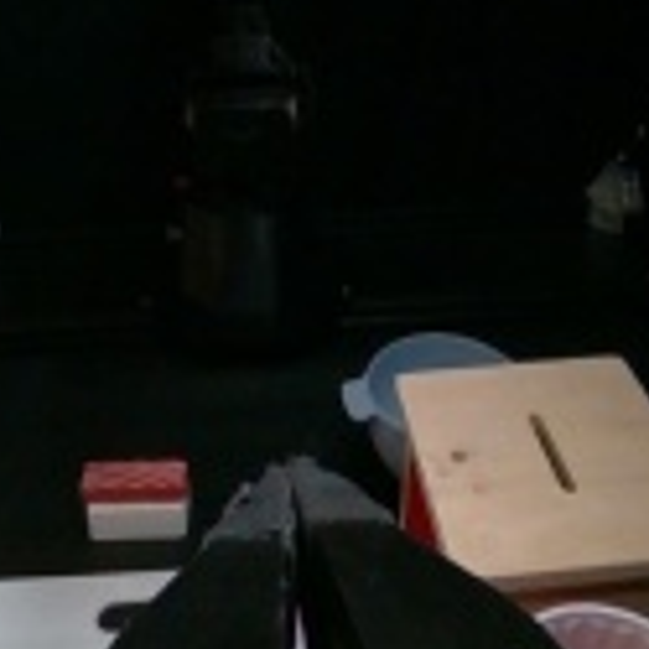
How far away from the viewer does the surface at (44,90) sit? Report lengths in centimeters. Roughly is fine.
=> It's about 89 centimeters away.
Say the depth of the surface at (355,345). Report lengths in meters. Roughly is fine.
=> Close to 0.76 meters.
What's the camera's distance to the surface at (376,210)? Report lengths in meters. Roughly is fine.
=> Depth: 0.97 meters.
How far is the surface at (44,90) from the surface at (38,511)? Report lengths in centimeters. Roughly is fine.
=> Close to 44 centimeters.
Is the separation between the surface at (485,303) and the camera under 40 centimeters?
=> no
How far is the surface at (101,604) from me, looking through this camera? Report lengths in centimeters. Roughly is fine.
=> 51 centimeters, roughly.
